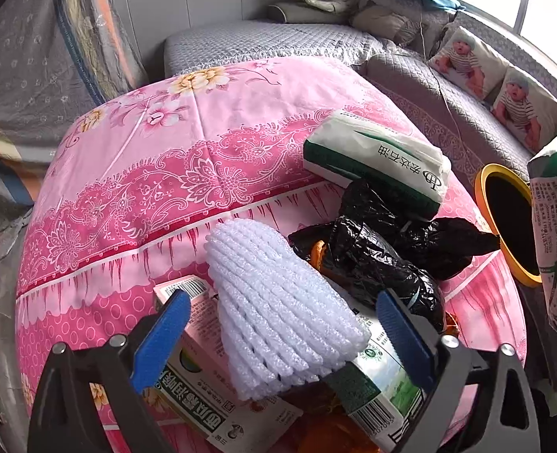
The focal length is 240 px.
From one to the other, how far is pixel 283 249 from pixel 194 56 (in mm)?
1054

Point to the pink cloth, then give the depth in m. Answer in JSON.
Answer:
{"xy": [169, 165], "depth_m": 0.283}

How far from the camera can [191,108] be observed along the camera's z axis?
0.354 metres

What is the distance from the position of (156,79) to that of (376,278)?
1791 mm

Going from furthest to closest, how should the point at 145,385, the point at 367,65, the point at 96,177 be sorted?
the point at 367,65 > the point at 96,177 > the point at 145,385

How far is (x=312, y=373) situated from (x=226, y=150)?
0.907 feet

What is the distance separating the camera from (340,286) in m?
0.166

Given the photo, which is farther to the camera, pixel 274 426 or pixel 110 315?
pixel 110 315

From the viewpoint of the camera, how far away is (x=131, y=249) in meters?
0.226

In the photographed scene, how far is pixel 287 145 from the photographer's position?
302mm

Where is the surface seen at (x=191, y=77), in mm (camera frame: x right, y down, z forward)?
(-190, -320, 418)

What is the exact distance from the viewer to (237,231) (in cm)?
16.8

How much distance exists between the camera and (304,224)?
24.1cm

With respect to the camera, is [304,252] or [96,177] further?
[96,177]

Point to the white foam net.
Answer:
[285, 309]

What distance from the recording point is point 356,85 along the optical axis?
38.4cm

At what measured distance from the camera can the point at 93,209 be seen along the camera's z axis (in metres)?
0.251

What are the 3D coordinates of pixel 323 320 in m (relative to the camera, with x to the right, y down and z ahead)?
(0.020, 0.043, 0.101)

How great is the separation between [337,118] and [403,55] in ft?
4.112
